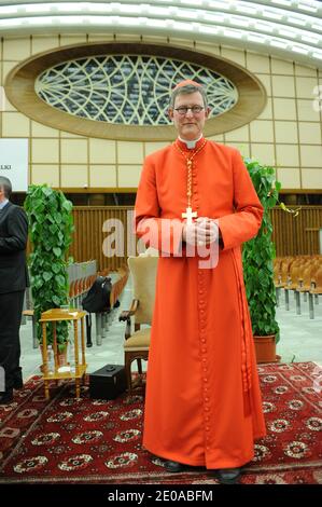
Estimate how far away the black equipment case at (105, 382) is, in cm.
265.6
